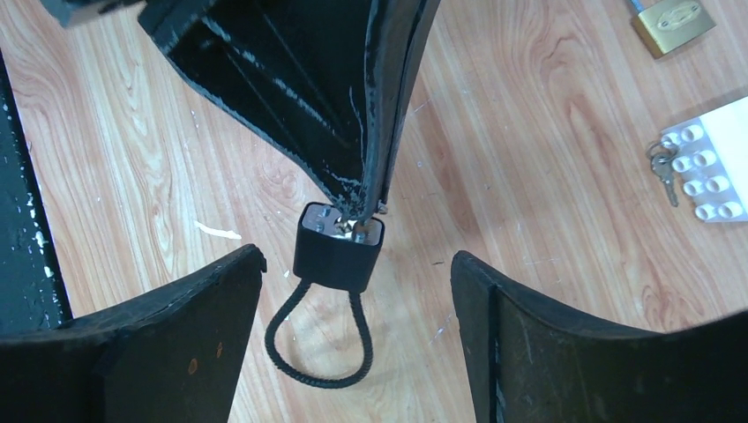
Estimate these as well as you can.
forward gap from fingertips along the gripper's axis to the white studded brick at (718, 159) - 7.4 cm
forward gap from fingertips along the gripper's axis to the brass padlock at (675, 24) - 15.8 cm
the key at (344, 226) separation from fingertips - 1.6 cm
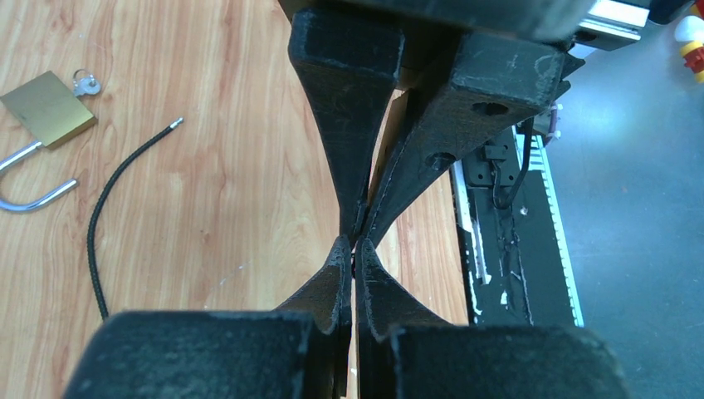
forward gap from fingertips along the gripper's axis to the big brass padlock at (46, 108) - 20.1 cm
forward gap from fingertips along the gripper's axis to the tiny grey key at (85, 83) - 23.7 cm
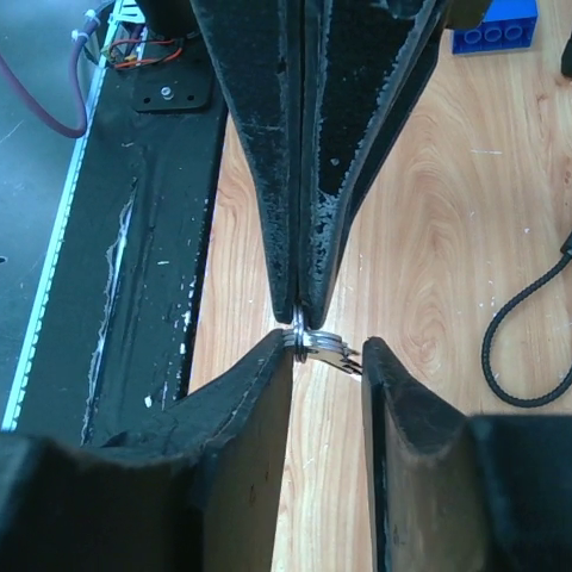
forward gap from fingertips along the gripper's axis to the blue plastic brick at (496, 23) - 33.1 cm
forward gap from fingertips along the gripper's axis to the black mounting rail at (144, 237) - 20.3 cm
